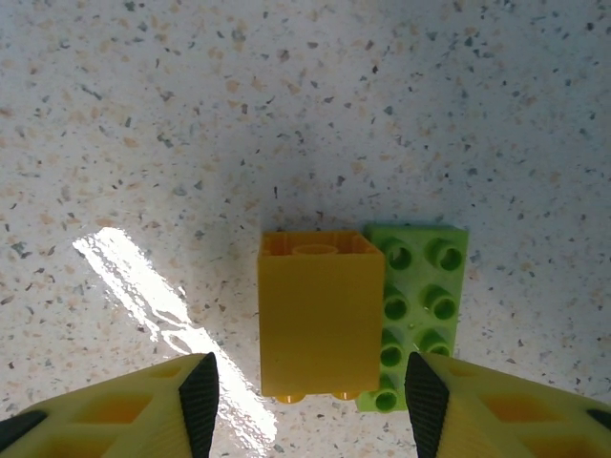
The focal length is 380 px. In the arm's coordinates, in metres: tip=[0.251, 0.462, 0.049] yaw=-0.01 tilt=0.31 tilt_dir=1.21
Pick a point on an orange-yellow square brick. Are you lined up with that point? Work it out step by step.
Orange-yellow square brick: at (320, 315)
Spot straight below the gripper: (311, 365)
Gap right in the image ≈ 0.002 m
Gap up in the image ≈ 0.014 m
Image right, in the arm's axes = (cos(yaw), sin(yaw)) = (cos(-0.01), sin(-0.01)) = (1.000, -0.010)
Image up, in the arm's axes = (-sin(yaw), cos(yaw)) = (0.010, 1.000)
Move = gap right × image right + gap up × image up = 0.002 × (1.000, -0.010) + 0.014 × (0.010, 1.000) = (0.002, 0.014) m
New position = tip + move = (0.251, 0.462) + (0.002, 0.014) = (0.253, 0.476) m
Distance to move = √(0.002² + 0.014²) = 0.014 m
Lined up (within 0.02 m)? 0.014 < 0.02, so yes
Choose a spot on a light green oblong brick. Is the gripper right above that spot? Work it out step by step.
Light green oblong brick: at (420, 305)
Spot straight below the gripper: (311, 365)
Gap right in the image ≈ 0.037 m
Gap up in the image ≈ 0.007 m
Image right, in the arm's axes = (cos(yaw), sin(yaw)) = (cos(-0.01), sin(-0.01)) = (1.000, -0.010)
Image up, in the arm's axes = (-sin(yaw), cos(yaw)) = (0.010, 1.000)
Move = gap right × image right + gap up × image up = 0.037 × (1.000, -0.010) + 0.007 × (0.010, 1.000) = (0.037, 0.007) m
New position = tip + move = (0.251, 0.462) + (0.037, 0.007) = (0.288, 0.469) m
Distance to move = √(0.037² + 0.007²) = 0.038 m
Lined up (within 0.02 m)? 0.038 ≥ 0.02, so no
